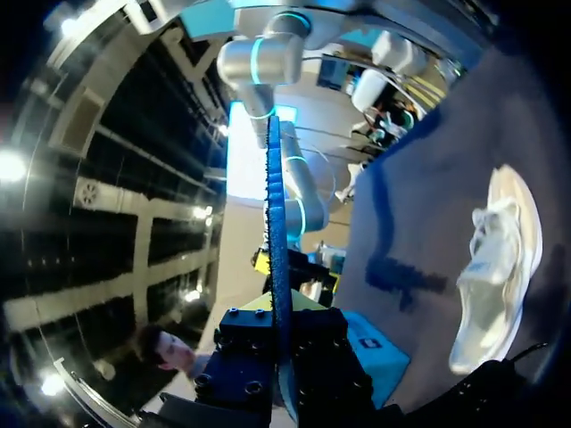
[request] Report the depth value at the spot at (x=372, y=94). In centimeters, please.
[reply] 97.6 cm.
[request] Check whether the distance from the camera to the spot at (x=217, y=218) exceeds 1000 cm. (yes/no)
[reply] No.
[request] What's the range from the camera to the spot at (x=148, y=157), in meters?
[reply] 3.064 m.
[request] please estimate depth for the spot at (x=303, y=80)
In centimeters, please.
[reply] 217.0 cm.
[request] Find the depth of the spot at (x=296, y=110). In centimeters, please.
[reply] 158.8 cm.
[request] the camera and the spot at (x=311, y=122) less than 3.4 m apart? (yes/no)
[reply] Yes.
